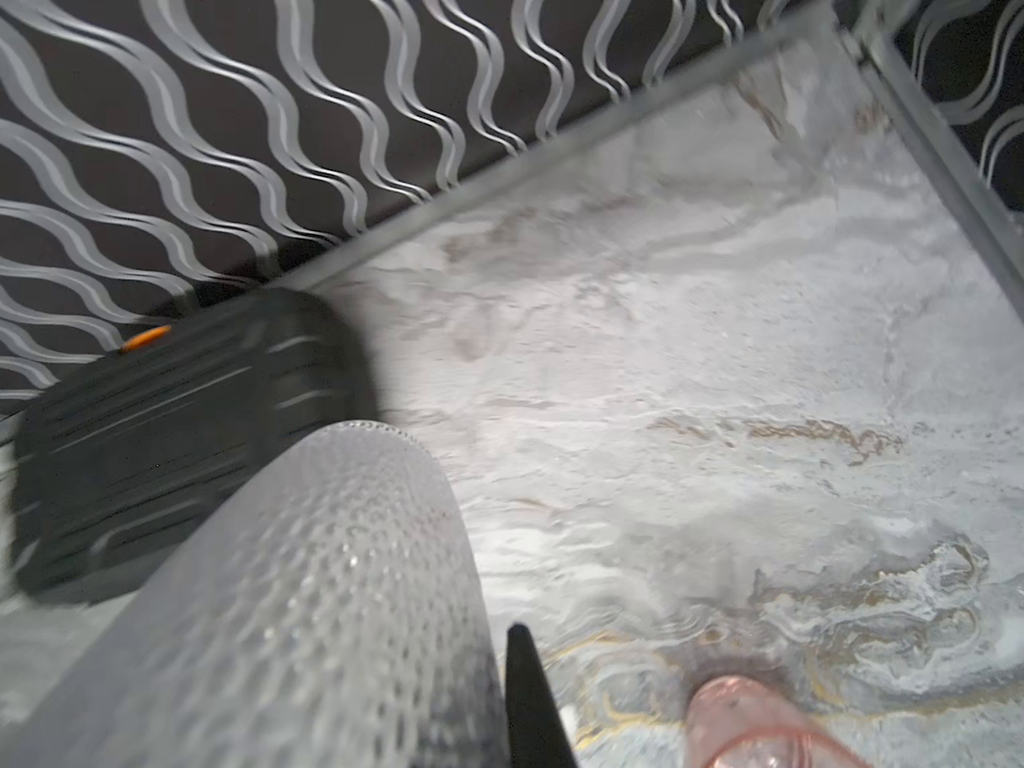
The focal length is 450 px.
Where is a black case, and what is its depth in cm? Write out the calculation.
Location: (154, 431)
Endpoints: (11, 546), (336, 315)
Apparent span = √((336 − 11)² + (546 − 315)²) = 399 px
True span ≈ 25.3 cm
Distance from the camera = focal length × true span / apparent span = 450 × 25.3 / 399 = 28.5 cm
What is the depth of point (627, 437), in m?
0.271
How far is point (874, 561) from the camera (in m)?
0.230
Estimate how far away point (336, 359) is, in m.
0.271
